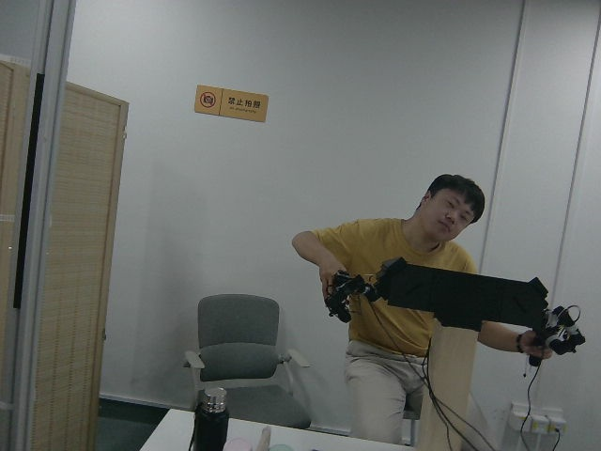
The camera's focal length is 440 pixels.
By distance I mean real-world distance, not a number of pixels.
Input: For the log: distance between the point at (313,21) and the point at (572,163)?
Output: Around 5.4 feet.
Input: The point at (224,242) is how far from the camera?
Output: It's about 8.3 feet away.
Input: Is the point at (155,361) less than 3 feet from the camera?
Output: nope
